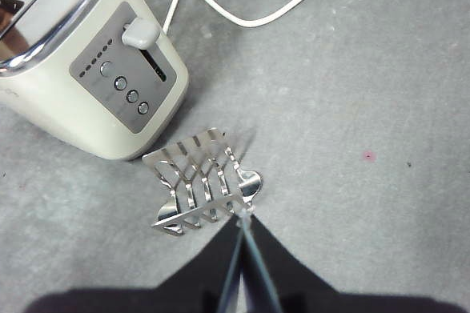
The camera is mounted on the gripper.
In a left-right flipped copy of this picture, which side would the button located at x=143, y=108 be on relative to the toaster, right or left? left
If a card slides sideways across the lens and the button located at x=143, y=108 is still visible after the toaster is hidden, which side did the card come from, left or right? left
